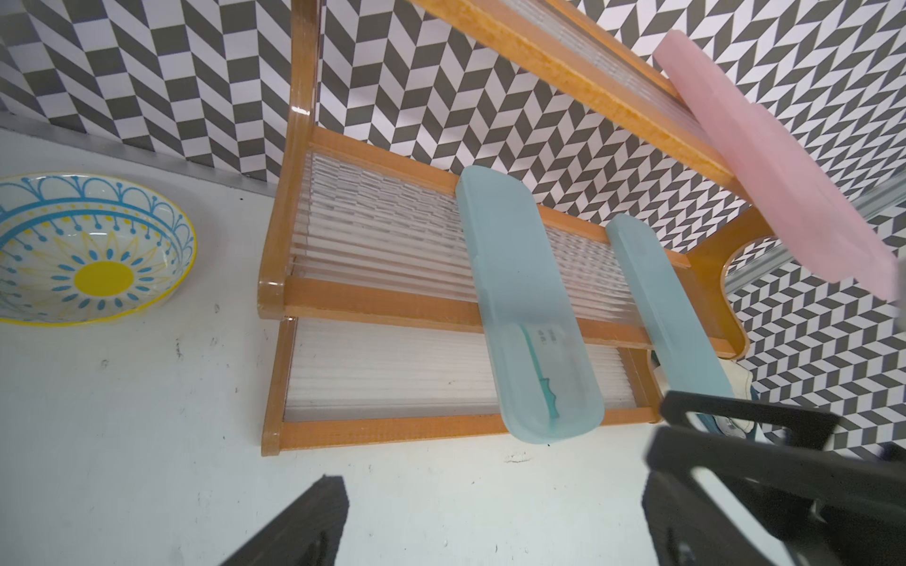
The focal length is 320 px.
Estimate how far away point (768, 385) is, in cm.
70.9
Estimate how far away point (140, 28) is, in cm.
26.4
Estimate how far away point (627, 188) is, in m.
0.491
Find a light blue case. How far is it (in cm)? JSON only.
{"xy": [549, 394], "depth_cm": 19.8}
